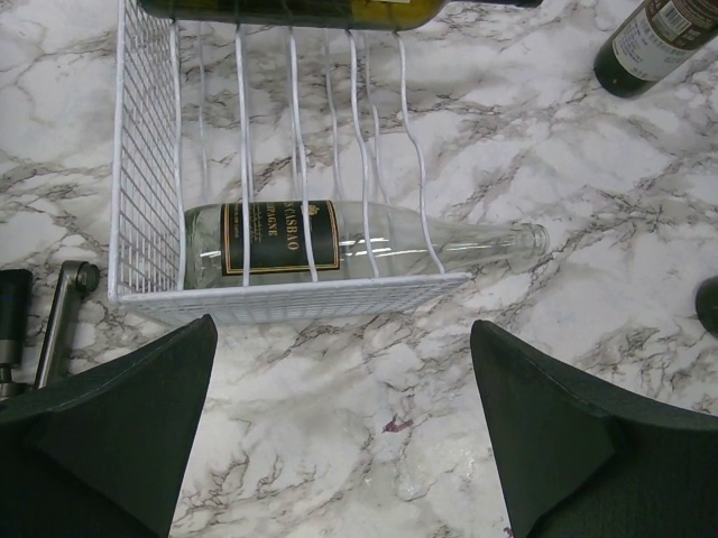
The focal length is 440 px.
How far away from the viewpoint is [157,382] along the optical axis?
10.8 cm

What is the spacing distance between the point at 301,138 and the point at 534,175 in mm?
243

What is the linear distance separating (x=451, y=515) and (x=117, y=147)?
1.210 feet

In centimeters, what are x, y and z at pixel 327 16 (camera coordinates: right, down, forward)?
(-2.5, -18.0, 30.3)

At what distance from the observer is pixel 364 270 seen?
39.6 centimetres

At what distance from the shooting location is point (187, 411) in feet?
0.413

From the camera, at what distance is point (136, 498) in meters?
0.098

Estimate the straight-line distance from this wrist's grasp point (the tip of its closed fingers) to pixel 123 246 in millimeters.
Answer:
159

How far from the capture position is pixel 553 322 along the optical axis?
0.424m

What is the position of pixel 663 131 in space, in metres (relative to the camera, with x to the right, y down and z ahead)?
(0.346, -0.164, 0.499)

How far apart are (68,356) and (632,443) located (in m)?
0.399

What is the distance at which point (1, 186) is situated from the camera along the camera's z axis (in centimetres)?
36.9

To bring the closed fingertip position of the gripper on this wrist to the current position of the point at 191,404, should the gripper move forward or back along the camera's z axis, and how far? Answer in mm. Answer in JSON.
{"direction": "back", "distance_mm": 20}

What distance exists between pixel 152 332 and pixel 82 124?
20.1 centimetres

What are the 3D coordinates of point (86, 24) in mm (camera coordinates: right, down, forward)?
(-263, -239, 415)

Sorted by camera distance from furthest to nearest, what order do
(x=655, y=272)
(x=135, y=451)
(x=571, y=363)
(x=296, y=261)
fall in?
(x=655, y=272)
(x=571, y=363)
(x=296, y=261)
(x=135, y=451)

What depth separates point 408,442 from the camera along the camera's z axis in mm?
377

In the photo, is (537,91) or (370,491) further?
(537,91)

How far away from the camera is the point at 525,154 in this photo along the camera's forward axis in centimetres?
46.2

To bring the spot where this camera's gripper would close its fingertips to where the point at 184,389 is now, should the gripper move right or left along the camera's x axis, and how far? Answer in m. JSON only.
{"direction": "left", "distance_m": 0.044}

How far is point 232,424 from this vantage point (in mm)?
358

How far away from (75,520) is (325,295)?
7.51 inches

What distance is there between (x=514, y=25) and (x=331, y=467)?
1.664 ft

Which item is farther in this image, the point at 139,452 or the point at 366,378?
the point at 366,378

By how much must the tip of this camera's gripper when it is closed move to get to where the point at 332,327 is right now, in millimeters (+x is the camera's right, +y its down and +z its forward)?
(-20, 28, 239)

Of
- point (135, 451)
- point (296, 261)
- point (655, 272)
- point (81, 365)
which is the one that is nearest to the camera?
point (135, 451)

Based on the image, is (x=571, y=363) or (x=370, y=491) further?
(x=571, y=363)
